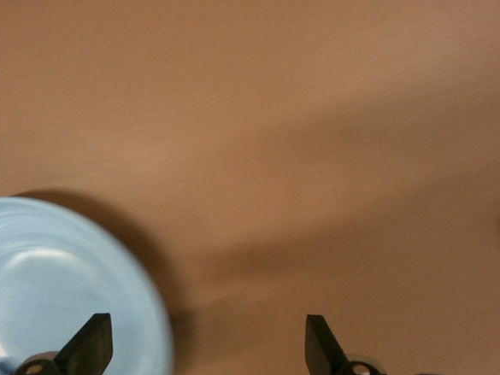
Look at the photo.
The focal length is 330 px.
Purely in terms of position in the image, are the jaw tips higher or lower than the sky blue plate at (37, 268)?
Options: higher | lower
lower
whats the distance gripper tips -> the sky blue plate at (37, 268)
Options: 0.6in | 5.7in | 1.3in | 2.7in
5.7in
